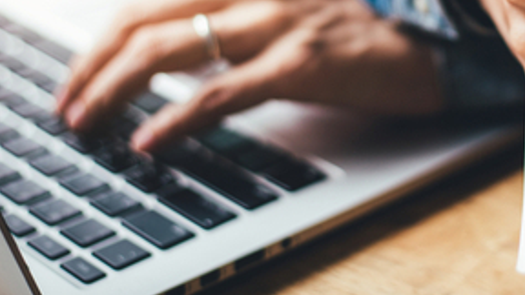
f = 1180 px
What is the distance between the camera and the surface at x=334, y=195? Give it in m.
0.436 metres.
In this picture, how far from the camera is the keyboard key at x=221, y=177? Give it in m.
0.441 metres.
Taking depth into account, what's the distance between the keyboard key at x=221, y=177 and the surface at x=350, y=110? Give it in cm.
7.3 centimetres.
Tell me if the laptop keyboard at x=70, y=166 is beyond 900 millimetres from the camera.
No.
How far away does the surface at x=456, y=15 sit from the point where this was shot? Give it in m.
0.489 metres.
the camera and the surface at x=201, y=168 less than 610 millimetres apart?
Yes.
